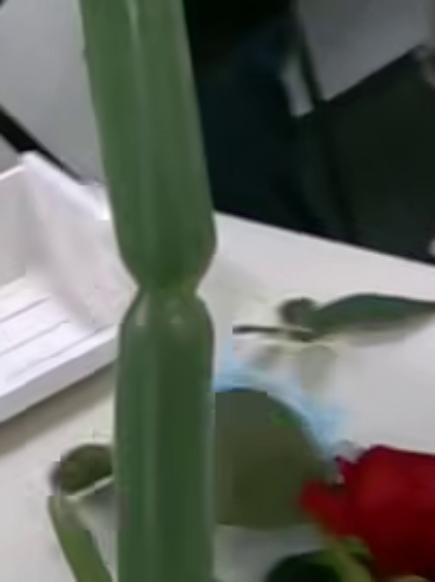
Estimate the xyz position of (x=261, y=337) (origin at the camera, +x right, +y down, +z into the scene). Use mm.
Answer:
(32, 35, 659)

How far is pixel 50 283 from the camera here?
0.828 meters

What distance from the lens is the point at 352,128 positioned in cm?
282.2

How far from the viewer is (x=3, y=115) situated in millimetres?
1299

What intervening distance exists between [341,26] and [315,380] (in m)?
2.563

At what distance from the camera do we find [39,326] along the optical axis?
76.4 cm

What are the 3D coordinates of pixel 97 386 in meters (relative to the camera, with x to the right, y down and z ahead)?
(-0.096, 0.076, 0.669)

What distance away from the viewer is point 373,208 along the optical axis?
232.7 centimetres

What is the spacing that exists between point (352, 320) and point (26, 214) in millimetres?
375

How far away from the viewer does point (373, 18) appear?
3.029 meters

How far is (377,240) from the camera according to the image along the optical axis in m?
2.185

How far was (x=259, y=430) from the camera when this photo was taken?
0.430 m

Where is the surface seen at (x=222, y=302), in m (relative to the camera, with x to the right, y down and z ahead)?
(0.003, 0.010, 0.723)

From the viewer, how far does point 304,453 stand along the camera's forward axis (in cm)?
41.7
